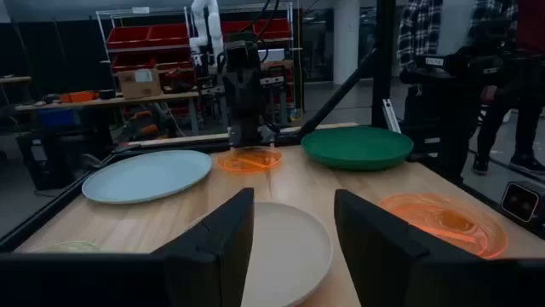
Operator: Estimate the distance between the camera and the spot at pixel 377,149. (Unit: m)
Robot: 0.67 m
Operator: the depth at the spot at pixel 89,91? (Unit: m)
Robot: 3.00 m
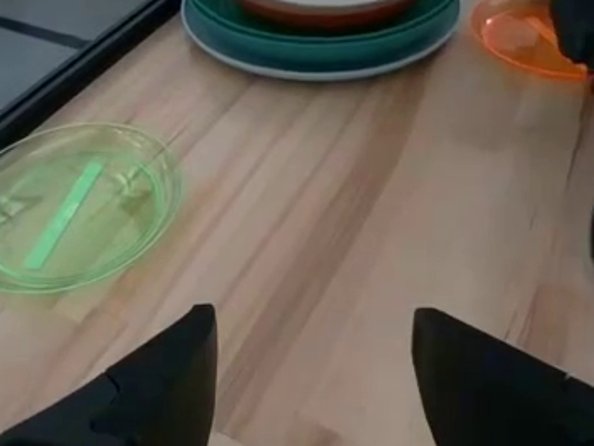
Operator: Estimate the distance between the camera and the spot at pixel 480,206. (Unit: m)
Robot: 0.37 m
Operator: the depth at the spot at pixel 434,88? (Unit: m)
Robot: 0.46 m
